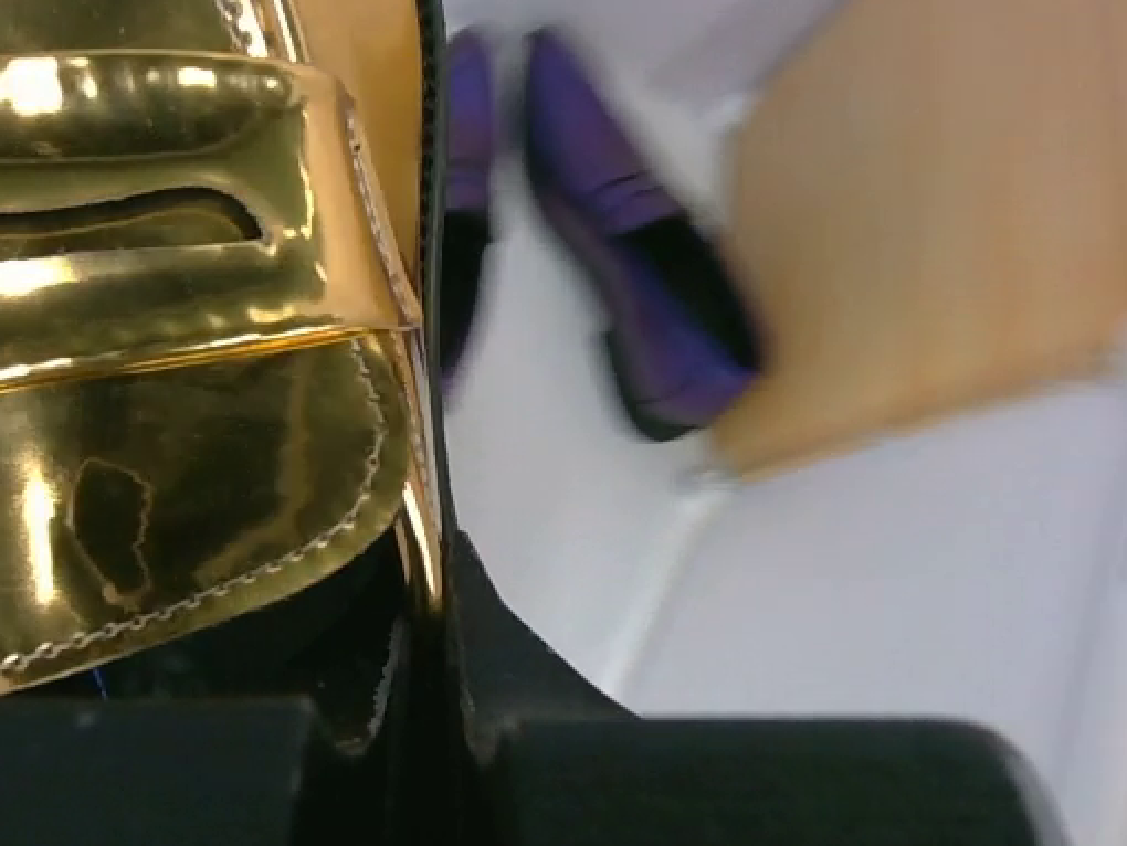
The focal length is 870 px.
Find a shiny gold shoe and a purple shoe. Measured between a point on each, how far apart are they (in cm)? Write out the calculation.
Shiny gold shoe: pixel (78, 228), depth ≈ 8.6 cm
Purple shoe: pixel (681, 350), depth ≈ 53.7 cm
Offset in the image plane ≈ 19.1 cm
Depth offset = 53.7 − 8.6 = 45.1 cm
Distance = √(offset in the image plane² + depth offset²) = √(19.1² + 45.1²) = 49.0 cm
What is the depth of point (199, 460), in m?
0.09
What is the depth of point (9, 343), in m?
0.08
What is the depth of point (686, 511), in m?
0.59
